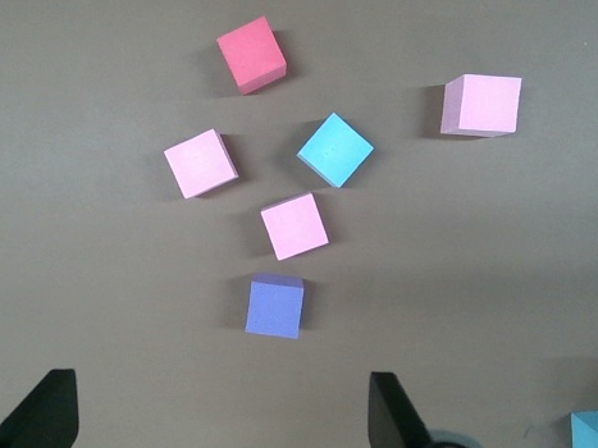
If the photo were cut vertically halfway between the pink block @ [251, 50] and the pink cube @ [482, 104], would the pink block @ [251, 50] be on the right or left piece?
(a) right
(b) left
(b)
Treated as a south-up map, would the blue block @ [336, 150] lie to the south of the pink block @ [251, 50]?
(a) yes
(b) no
(b)
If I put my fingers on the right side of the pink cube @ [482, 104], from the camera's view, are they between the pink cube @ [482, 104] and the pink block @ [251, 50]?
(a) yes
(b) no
(b)
